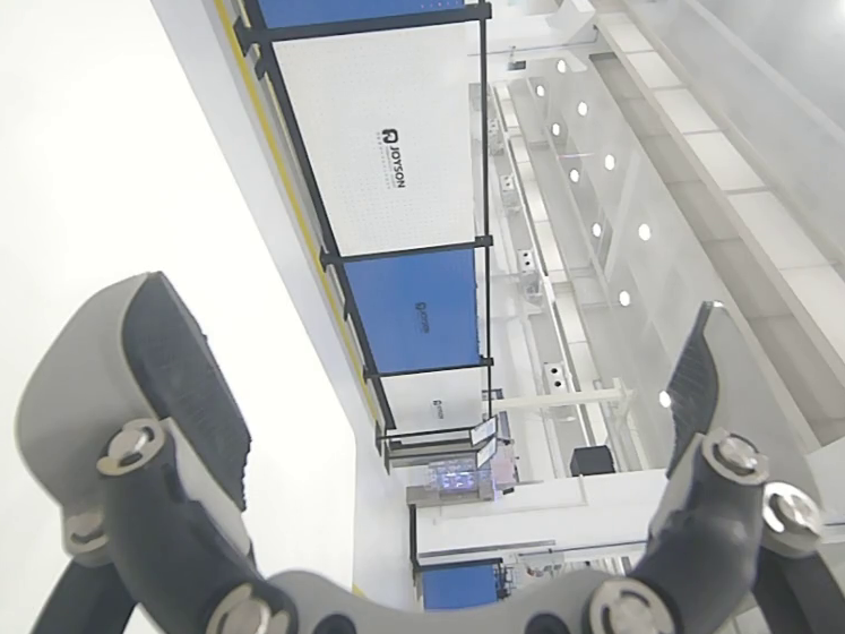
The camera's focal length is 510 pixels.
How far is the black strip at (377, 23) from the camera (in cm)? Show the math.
Physical size ≈ 99.2 cm
Endpoints: (252, 38), (491, 10)
Apparent size = √((491 − 252)² + (38 − 10)²) = 241 px
Depth = focal length × physical size / apparent size = 510 × 99.2 / 241 = 209.9 cm
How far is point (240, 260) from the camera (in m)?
0.53
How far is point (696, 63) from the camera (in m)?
4.56
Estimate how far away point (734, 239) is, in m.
4.10
